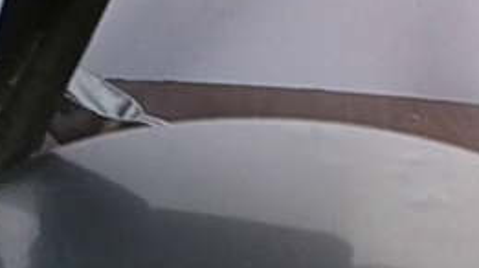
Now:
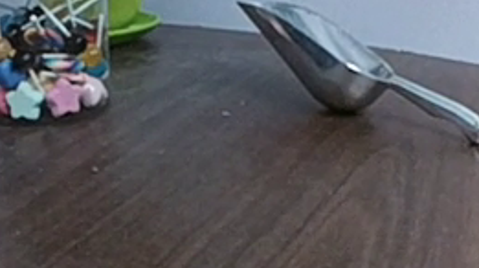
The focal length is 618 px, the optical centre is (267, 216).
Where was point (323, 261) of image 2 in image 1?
out of view
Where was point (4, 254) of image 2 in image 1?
out of view
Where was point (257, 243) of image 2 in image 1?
out of view
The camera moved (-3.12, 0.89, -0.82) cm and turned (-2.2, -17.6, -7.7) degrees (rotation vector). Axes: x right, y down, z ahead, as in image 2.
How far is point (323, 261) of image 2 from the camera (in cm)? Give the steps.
Same point in image 1: out of view, so can't triangulate
Depth by eye ~ 22.8 cm
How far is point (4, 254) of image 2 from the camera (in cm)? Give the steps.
Same point in image 1: out of view, so can't triangulate
Depth by eye ~ 22.4 cm
